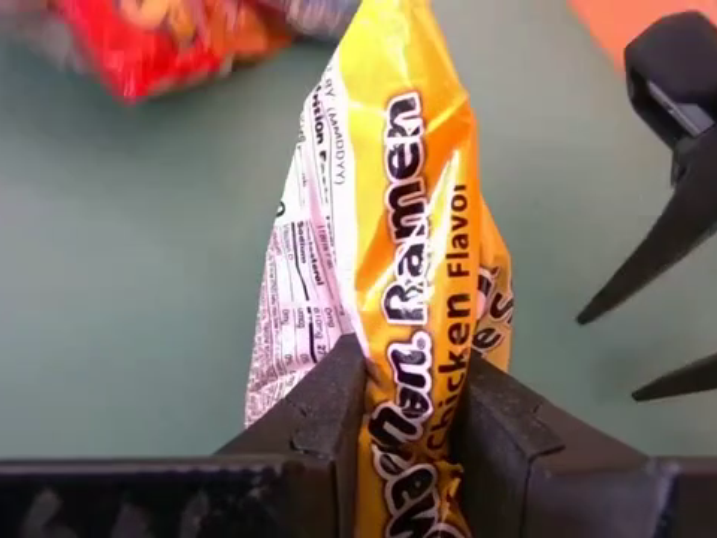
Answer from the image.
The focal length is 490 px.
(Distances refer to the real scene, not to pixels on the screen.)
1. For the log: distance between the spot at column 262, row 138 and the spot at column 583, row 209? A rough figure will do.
Somewhere around 17 centimetres.
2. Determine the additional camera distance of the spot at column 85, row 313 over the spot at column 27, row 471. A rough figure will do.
Around 14 centimetres deeper.
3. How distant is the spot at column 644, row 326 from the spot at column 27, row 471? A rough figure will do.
About 26 centimetres.
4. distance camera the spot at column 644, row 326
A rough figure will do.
24 centimetres or so.
